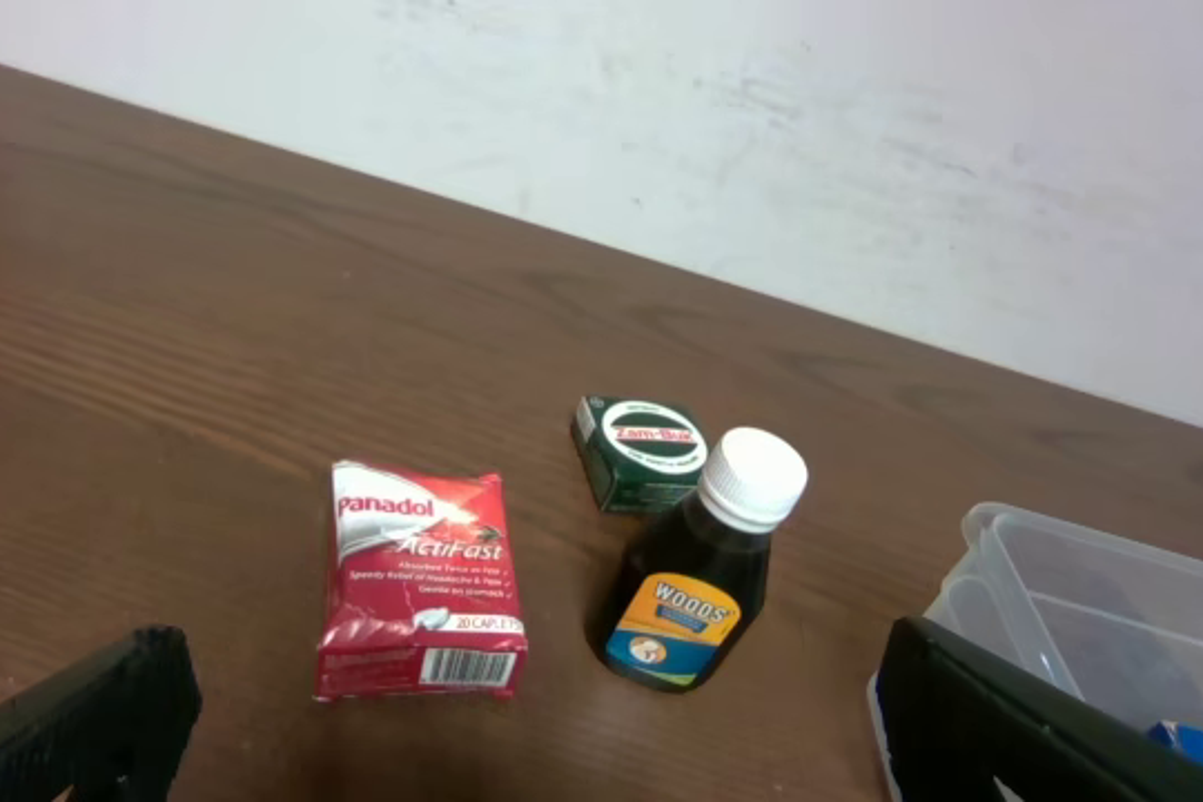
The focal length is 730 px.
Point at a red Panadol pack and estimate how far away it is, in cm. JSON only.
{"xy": [422, 636], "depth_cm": 23.8}
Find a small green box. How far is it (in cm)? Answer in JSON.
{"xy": [640, 442], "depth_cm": 36.0}
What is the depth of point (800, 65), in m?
0.521
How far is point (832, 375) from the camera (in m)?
0.533
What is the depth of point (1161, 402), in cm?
61.7
